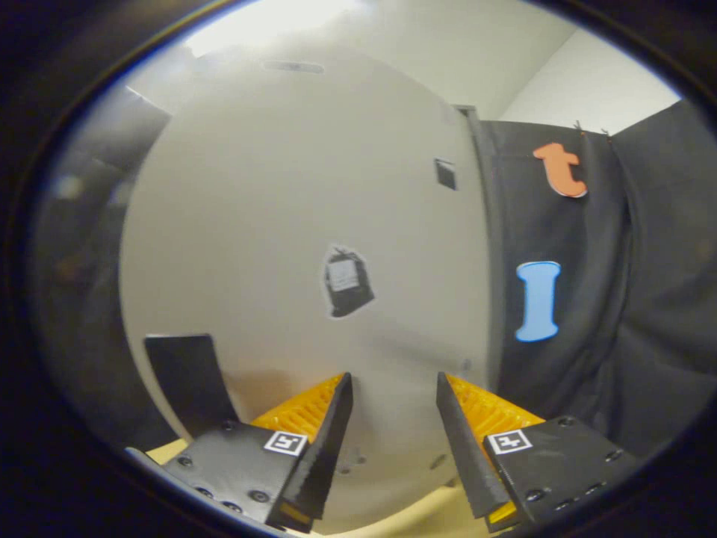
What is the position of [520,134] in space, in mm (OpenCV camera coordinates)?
(581, -610, 645)

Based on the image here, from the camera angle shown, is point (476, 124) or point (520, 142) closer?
point (476, 124)

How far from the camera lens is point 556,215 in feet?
1.964

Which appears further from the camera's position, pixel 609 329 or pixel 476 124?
pixel 609 329

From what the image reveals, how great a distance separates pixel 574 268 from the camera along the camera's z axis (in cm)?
56.7

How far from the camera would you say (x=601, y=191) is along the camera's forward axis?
497 millimetres

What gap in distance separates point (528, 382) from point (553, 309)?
319 mm

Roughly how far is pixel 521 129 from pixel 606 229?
1.784 feet

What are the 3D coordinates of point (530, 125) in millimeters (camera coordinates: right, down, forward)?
(632, -675, 622)

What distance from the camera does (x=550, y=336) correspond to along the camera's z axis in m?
0.595

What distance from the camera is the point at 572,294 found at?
1.857ft

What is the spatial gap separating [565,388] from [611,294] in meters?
0.450

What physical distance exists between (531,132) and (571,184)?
0.293 metres

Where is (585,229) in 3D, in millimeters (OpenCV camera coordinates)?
(743, -171, 547)

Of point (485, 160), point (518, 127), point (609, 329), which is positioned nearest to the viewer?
point (485, 160)

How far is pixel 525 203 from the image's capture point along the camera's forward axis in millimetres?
649

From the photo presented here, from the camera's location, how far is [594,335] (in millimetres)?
519

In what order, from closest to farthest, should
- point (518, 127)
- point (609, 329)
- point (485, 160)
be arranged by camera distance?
point (485, 160) → point (609, 329) → point (518, 127)

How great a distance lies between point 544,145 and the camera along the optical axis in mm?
599

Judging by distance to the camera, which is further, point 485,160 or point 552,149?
point 552,149

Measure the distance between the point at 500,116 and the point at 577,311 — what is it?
7.150 feet

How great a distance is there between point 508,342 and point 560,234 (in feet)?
1.506

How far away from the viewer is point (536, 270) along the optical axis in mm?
623
